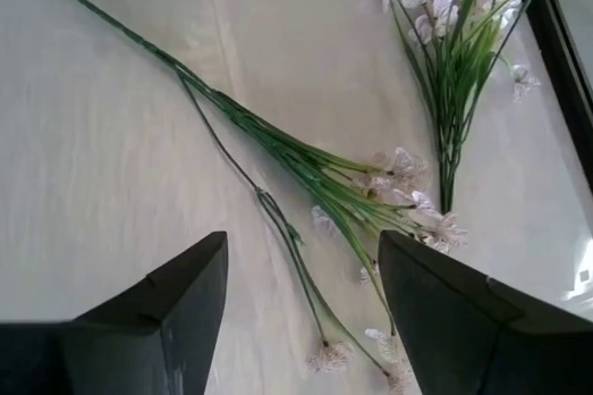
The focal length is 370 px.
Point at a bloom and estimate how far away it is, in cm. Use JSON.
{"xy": [333, 356], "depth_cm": 25.4}
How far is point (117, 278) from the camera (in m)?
0.24
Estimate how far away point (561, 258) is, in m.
0.34
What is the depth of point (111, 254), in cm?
23.8
